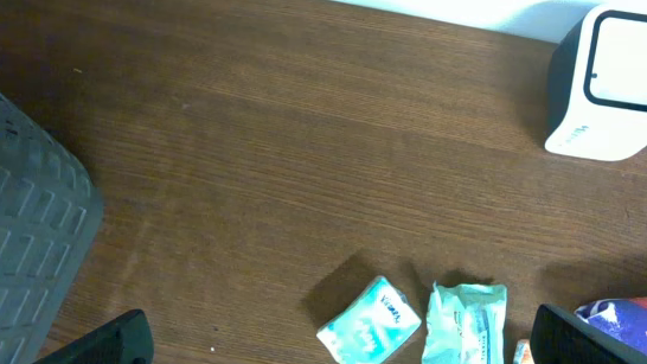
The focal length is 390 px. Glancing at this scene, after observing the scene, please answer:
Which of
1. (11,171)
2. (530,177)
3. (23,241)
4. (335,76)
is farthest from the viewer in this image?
(335,76)

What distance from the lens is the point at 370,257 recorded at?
0.361 meters

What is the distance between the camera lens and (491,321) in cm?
30.3

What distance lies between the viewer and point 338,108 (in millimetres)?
412

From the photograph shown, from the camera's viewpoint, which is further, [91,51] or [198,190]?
[91,51]

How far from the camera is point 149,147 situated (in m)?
0.401

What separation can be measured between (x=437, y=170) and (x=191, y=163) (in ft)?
0.818

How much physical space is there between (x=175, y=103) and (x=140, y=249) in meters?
0.155

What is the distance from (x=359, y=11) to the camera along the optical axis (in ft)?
1.485

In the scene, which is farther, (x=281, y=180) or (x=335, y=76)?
(x=335, y=76)

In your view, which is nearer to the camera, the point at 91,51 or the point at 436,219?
the point at 436,219

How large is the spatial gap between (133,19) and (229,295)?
0.332m

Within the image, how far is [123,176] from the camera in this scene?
0.391 metres

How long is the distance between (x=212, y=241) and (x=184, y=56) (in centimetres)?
21.2

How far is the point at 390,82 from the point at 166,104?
0.240 meters

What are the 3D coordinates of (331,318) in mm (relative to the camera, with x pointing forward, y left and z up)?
(344, -7, -123)

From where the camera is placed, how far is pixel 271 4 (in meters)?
0.457

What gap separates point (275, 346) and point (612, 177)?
0.378 metres

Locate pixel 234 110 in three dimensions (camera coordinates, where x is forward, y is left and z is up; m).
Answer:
(0.413, 0.093, 0.075)

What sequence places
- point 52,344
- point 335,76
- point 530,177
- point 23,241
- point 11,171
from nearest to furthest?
point 11,171 → point 23,241 → point 52,344 → point 530,177 → point 335,76

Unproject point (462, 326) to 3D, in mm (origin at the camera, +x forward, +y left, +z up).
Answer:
(301, -113, -117)

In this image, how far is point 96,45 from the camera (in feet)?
1.447

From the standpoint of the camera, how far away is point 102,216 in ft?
1.230
